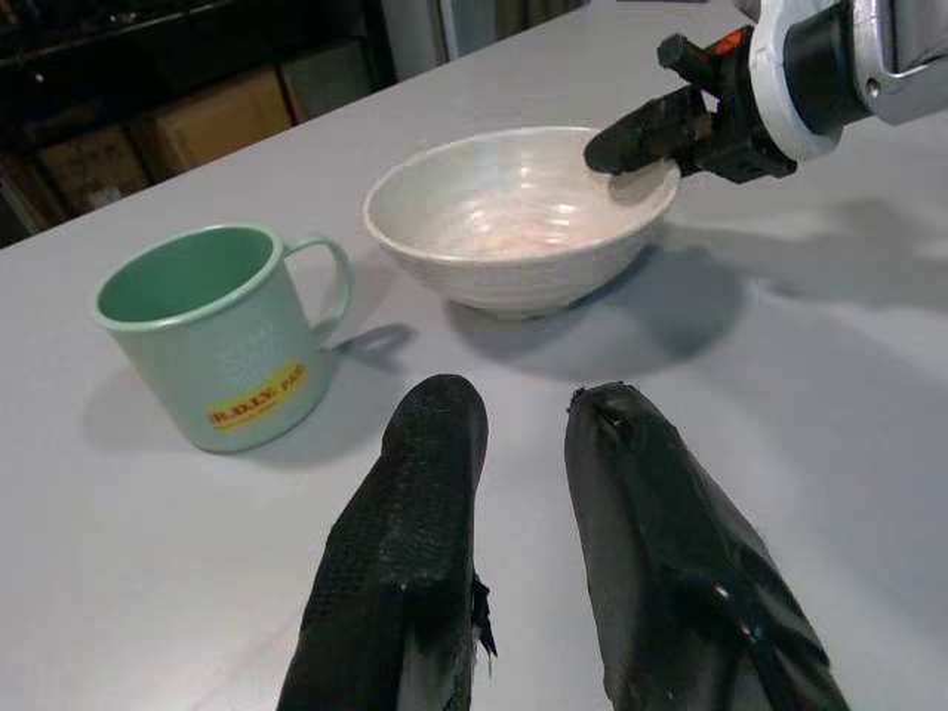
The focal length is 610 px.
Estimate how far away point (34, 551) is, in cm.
25.4
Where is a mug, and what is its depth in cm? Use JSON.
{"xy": [202, 310], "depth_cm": 23.3}
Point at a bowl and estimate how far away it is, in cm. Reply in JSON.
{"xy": [501, 221], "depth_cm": 37.2}
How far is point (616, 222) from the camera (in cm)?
33.8
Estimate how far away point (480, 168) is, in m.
0.37
